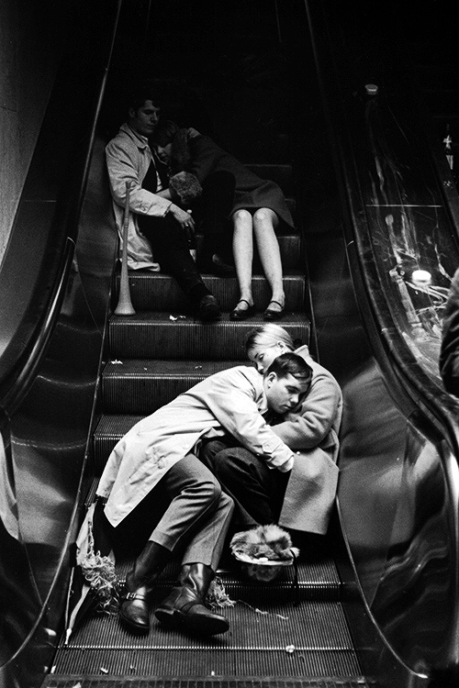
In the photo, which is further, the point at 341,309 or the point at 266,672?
the point at 341,309

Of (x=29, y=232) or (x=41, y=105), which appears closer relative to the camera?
(x=29, y=232)

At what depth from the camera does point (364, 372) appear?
3301mm

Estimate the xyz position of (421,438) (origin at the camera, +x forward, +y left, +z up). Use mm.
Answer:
(2486, -589, -288)

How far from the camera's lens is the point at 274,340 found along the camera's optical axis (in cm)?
358

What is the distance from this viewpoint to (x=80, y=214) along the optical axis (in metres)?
3.88

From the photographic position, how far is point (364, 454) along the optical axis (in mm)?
3117

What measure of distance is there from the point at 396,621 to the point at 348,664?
41 cm

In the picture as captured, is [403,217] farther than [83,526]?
Yes

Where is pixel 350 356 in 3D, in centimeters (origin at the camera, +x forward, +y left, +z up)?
(355, -53, -5)

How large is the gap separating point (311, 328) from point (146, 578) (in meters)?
1.76

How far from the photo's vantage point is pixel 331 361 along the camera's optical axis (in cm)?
387

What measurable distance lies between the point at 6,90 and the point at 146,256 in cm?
118

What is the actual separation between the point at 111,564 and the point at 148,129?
2999 millimetres

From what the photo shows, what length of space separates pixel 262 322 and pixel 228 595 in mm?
1637

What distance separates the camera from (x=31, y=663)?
258 centimetres

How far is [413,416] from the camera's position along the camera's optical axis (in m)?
2.59

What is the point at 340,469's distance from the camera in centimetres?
339

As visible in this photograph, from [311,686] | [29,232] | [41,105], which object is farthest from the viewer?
[41,105]

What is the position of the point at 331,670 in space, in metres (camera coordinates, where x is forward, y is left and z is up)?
(2.79, -0.35, -1.12)

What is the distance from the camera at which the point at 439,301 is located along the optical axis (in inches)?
143

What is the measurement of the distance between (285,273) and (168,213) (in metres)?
0.78

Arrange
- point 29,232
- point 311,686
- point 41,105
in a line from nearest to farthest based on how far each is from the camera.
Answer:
point 311,686
point 29,232
point 41,105
